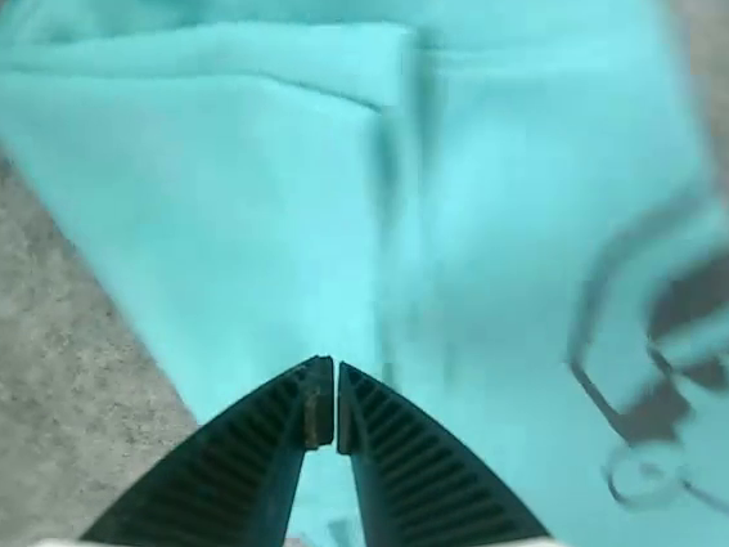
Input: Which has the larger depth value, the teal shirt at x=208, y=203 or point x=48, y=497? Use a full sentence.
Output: Of the teal shirt at x=208, y=203 and point x=48, y=497, the one with the larger depth is point x=48, y=497.
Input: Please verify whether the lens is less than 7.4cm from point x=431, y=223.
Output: no
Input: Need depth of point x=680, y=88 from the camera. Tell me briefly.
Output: In camera coordinates, point x=680, y=88 has a depth of 13.3cm.
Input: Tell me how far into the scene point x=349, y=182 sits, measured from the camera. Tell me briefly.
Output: Along the camera's viewing axis, point x=349, y=182 is 13.6cm out.
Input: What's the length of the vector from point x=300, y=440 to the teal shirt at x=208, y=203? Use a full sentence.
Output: A string stretched from point x=300, y=440 to the teal shirt at x=208, y=203 would measure 6.1cm.
